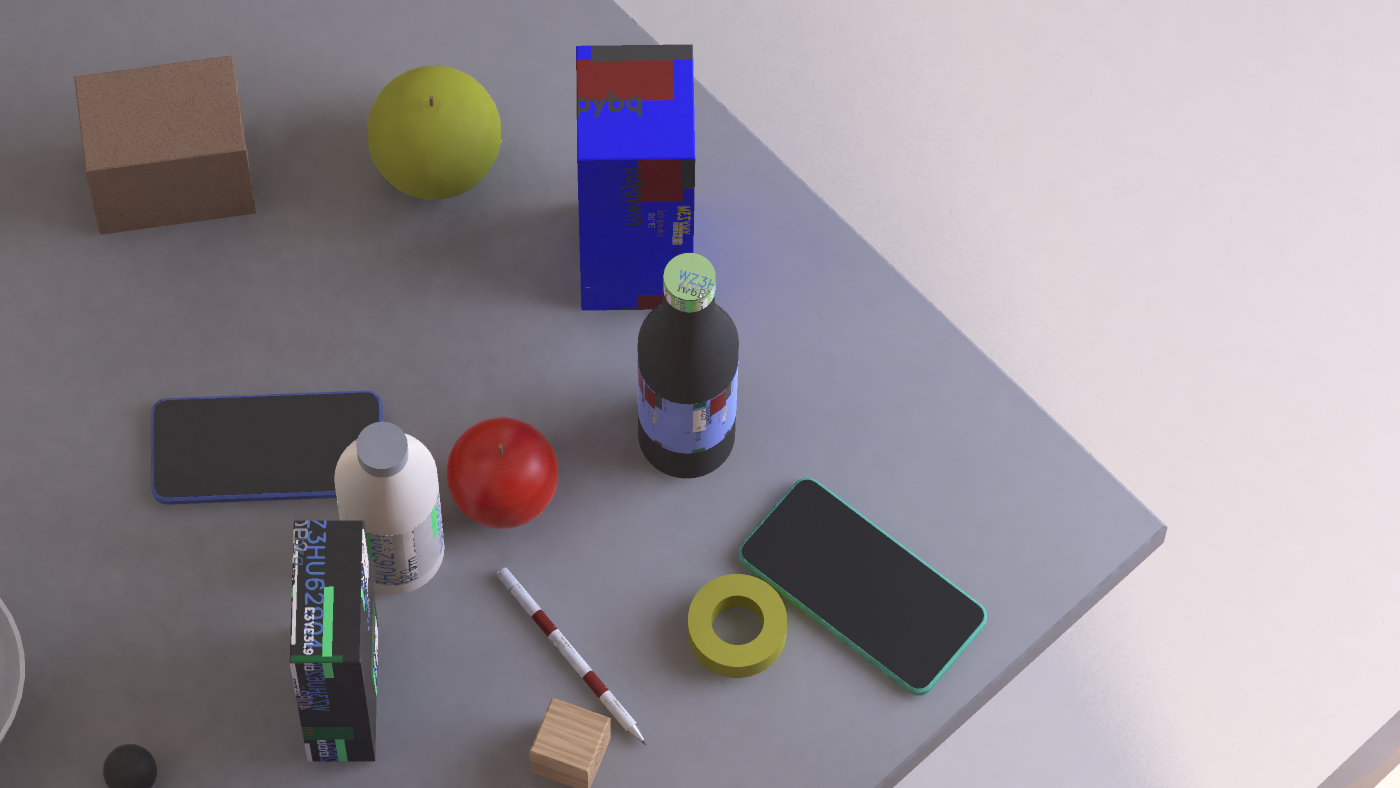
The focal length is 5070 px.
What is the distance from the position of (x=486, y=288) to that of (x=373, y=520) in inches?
9.47

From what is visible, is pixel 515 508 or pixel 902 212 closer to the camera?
pixel 515 508

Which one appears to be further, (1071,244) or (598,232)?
(1071,244)

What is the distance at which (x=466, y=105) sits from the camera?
3133 millimetres

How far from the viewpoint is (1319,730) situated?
3.88 metres

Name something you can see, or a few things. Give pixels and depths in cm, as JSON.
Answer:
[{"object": "cube", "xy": [570, 744], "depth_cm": 300.5}]

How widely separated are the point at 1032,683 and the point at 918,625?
0.84 m

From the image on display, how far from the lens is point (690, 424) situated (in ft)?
9.96

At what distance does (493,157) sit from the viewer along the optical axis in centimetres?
315.4

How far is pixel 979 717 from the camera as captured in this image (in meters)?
3.89

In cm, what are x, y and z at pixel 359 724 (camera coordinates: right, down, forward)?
(-20.0, 19.4, 297.8)

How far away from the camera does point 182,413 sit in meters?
3.12

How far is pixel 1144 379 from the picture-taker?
13.126 ft

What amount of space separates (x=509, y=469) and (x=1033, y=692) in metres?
0.94

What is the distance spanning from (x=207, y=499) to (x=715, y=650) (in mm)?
327

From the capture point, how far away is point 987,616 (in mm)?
3080

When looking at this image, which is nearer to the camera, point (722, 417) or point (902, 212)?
point (722, 417)

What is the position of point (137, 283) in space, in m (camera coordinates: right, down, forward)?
(-0.351, -0.069, 3.163)
